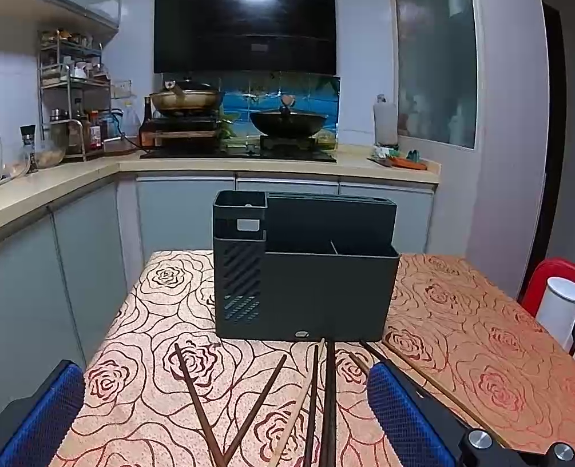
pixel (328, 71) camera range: 60.5 in
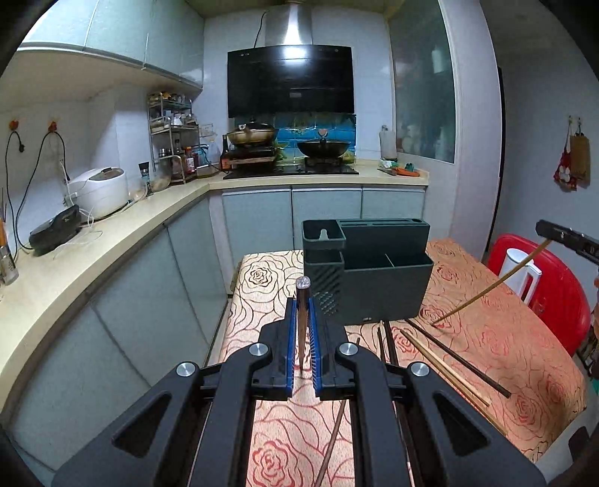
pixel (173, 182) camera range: 47.0 in
